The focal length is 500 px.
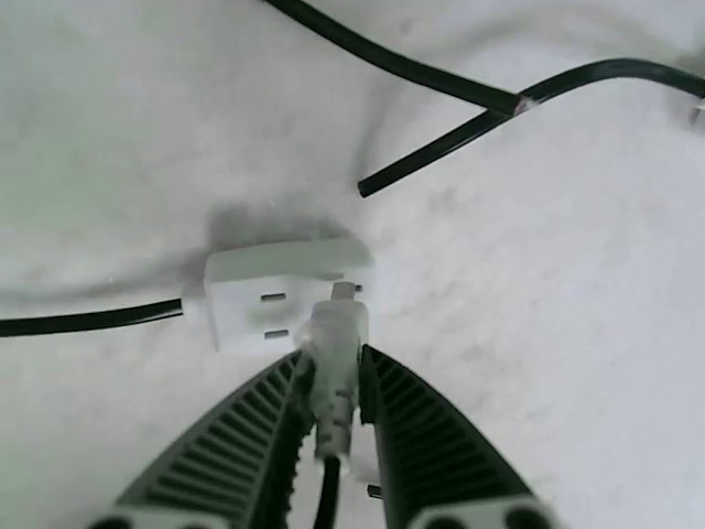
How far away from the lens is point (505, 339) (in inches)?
7.32

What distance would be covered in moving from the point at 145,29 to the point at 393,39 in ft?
0.20

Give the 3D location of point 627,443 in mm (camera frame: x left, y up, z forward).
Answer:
(-130, -85, 228)

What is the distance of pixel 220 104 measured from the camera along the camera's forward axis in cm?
13.2

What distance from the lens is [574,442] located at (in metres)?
0.22

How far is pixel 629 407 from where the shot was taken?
0.22 meters

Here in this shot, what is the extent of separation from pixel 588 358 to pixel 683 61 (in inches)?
4.36

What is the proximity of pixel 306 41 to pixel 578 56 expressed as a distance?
0.08 metres

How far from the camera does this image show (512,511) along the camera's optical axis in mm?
76

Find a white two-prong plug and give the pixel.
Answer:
(338, 328)

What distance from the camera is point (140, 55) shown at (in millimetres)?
124

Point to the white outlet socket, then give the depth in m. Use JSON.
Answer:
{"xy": [266, 289], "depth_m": 0.144}

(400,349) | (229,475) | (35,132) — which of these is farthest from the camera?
(400,349)

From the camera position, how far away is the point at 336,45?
132mm

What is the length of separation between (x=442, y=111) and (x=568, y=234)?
0.213 feet

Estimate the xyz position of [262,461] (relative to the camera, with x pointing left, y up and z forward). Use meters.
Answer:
(0.014, -0.036, 0.088)

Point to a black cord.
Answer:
(88, 322)

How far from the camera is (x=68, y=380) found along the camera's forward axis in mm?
159

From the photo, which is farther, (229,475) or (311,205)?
(311,205)

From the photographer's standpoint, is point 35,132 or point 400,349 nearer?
point 35,132
